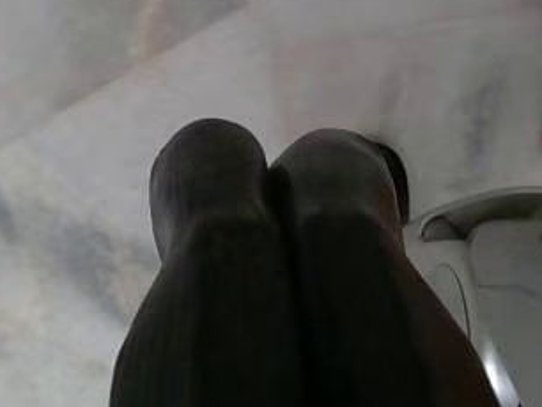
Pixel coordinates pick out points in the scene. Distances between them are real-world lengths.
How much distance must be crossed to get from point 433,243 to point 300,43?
0.989 ft

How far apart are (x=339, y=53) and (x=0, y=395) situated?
0.437 metres

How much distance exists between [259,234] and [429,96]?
0.561 metres

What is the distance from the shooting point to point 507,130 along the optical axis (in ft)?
2.000

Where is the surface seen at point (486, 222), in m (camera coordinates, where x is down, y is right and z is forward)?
(0.008, 0.092, 0.313)

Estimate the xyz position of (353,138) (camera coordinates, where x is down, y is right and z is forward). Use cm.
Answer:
(-0.9, 1.1, 9.7)

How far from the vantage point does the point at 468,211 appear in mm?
355

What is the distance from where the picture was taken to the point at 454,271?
0.313 m

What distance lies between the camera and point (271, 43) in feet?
1.979

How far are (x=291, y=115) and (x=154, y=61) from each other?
5.06 inches

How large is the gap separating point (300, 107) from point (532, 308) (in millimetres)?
399

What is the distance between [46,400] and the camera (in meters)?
0.652

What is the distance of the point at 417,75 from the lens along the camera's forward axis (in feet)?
1.984

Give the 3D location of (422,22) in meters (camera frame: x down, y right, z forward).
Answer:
(-0.154, 0.127, 0.599)

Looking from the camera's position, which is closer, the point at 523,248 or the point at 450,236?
the point at 523,248

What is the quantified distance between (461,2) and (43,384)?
503 millimetres

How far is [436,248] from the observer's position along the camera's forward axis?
0.343 metres

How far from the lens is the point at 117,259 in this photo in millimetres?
629

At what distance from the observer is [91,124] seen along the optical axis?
2.018ft
